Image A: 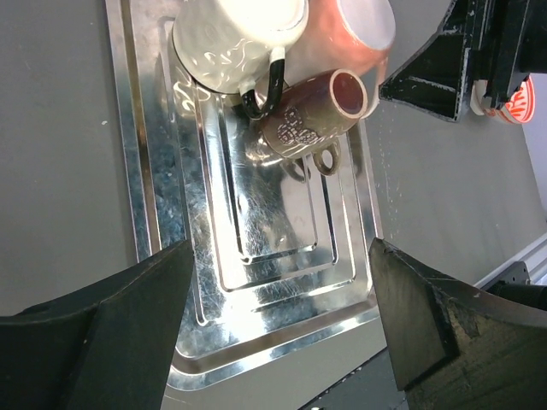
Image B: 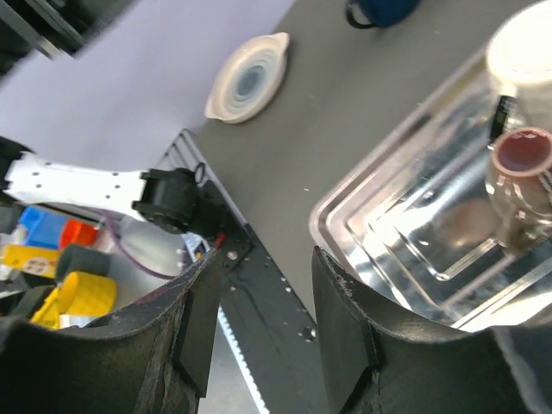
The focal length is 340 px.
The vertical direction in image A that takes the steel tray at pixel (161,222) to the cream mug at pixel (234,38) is up.
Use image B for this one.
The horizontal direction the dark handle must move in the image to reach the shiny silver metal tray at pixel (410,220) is left.
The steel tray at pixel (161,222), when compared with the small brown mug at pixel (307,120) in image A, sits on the left.
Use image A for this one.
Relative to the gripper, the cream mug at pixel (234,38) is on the left.
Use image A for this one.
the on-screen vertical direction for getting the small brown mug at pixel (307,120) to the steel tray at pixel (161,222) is down
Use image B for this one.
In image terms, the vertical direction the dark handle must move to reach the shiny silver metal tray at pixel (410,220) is down.
